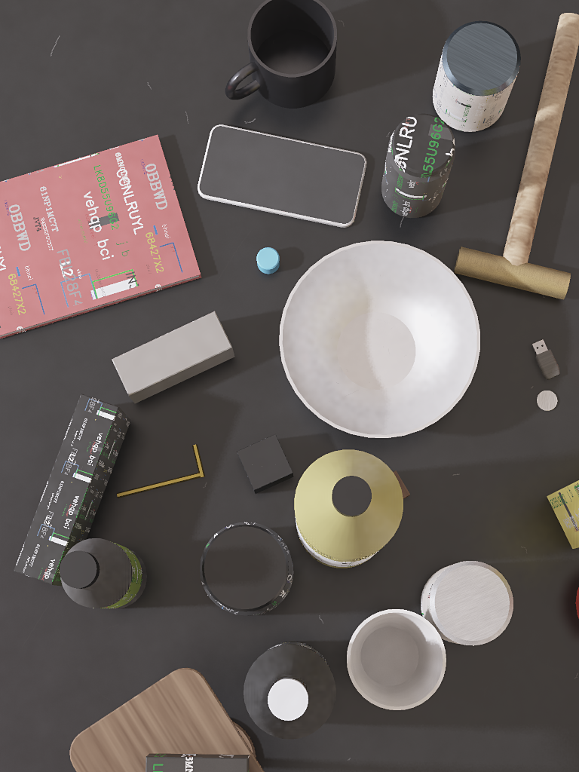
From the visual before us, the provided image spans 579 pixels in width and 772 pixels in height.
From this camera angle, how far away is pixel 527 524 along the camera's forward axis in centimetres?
138.4

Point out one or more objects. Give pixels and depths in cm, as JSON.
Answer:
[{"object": "block", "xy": [173, 357], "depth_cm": 136.2}, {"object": "cup", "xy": [396, 660], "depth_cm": 136.1}]

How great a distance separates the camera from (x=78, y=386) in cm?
141.1

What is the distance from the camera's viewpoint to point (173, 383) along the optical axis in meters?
1.40

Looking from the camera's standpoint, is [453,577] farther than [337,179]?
No

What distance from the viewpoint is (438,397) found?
137.1cm

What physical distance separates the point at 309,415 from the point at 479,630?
27.7 centimetres

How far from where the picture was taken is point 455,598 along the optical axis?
4.151 feet

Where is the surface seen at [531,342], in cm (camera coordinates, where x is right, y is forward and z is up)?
(23.8, 141.3, 4.3)

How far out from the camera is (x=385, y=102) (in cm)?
145.4

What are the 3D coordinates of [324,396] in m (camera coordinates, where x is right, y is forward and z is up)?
(0.034, 1.381, -0.011)

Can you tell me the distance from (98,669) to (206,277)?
1.296 ft

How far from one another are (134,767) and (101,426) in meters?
0.35

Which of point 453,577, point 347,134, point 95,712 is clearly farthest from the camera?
point 347,134

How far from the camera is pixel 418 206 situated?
138.9 cm

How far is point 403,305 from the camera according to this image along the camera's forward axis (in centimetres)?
141.2

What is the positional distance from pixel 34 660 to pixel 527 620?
47.2 cm
